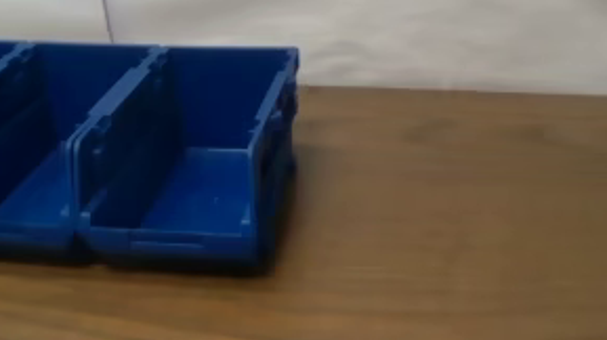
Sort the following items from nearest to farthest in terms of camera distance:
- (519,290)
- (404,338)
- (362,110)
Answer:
(404,338), (519,290), (362,110)

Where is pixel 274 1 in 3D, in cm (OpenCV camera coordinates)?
(-2.3, -14.0, 57.5)

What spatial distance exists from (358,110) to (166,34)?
7.18 inches

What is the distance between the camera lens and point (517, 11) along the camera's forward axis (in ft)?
1.78

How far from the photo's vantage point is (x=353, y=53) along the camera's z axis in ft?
1.92

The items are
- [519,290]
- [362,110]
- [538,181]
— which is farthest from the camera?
[362,110]

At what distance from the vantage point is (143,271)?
39.2 cm

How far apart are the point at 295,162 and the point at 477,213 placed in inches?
5.31

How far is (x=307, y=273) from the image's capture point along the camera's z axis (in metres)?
0.39

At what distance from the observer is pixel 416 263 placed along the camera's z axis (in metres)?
0.39

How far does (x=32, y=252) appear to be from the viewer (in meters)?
0.40

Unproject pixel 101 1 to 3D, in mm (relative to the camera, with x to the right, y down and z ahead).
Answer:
(-172, -145, 602)

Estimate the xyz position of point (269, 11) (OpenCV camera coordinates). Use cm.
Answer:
(-2.7, -13.3, 58.1)

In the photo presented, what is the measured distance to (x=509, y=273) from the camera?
0.38m

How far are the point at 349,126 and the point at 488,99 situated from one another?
0.13 meters

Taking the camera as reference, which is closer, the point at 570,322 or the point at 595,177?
the point at 570,322

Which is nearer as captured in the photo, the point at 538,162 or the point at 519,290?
the point at 519,290

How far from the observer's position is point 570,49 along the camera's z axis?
55.0 cm

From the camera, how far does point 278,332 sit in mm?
346

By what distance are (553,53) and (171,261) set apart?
0.36 m

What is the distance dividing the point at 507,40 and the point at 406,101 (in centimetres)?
9.6

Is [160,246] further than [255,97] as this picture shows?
No

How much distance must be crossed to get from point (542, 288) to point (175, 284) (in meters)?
0.20
